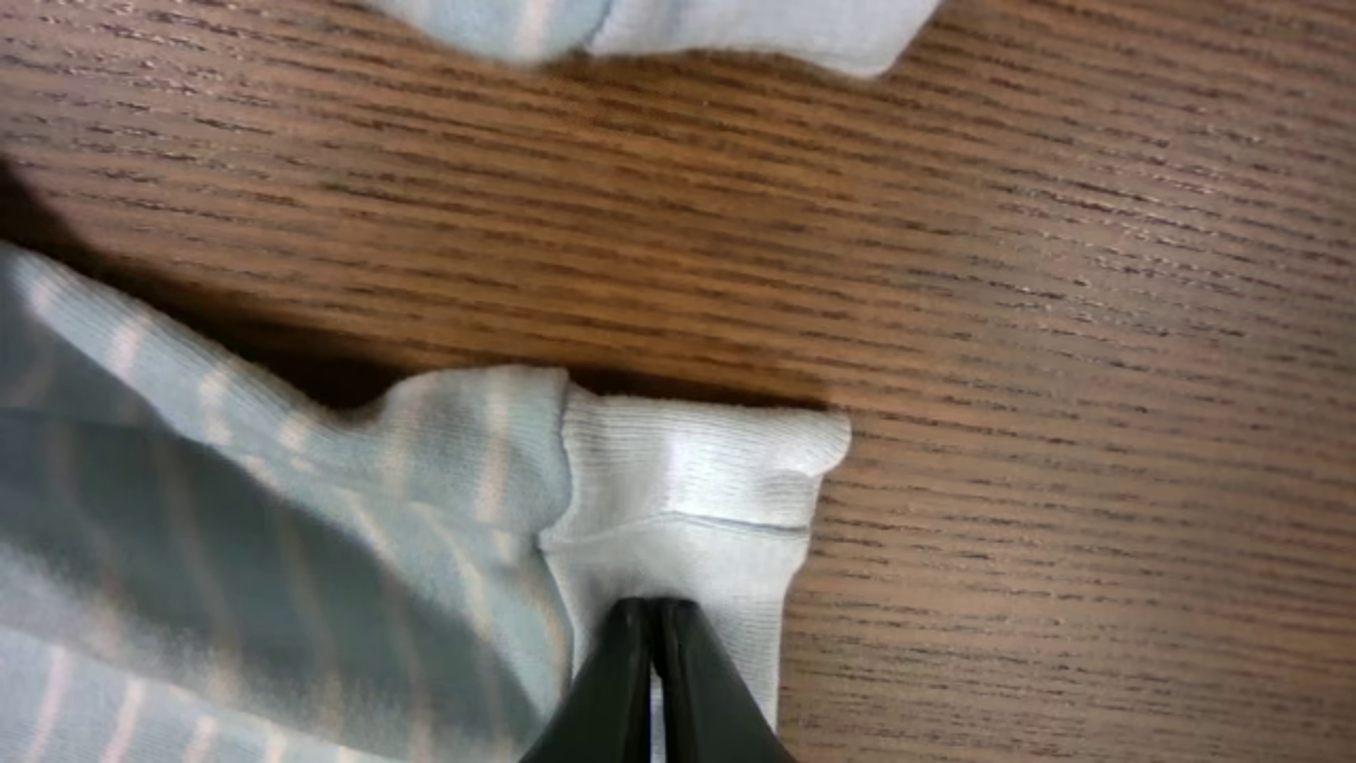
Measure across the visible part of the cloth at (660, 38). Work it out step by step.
Real size ≈ 4.6 cm
Opposite edges: (439, 38), (910, 38)
Apparent size = 910 - 439 = 471 px
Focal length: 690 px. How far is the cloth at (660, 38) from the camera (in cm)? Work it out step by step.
Depth = focal length × real size / apparent size = 690 × 4.6 / 471 = 6.7 cm
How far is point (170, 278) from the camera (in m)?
0.075
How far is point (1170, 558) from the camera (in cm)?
9.9
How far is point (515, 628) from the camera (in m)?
0.090
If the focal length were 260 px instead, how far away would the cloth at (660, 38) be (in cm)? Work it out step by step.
Depth = focal length × real size / apparent size = 260 × 4.6 / 471 = 2.5 cm
